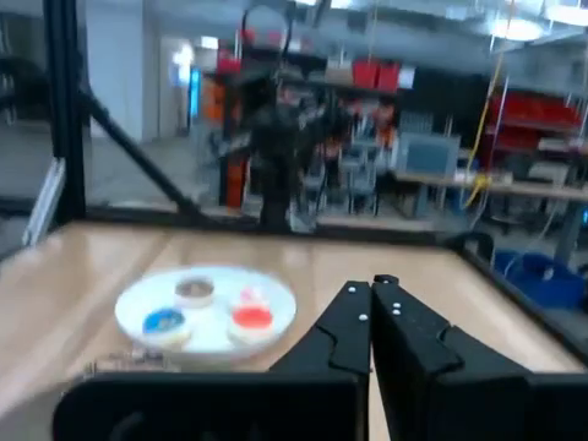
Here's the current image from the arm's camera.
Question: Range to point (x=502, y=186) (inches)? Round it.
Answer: Roughly 89in.

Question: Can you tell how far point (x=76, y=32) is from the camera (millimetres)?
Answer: I'd estimate 665mm.

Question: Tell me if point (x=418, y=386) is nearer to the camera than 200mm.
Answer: yes

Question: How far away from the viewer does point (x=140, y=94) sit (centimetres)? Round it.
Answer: Point (x=140, y=94) sits about 438cm away.

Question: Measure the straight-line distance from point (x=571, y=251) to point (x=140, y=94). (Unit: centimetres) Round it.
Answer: Straight line: 429cm.

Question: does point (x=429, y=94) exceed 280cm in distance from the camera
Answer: yes

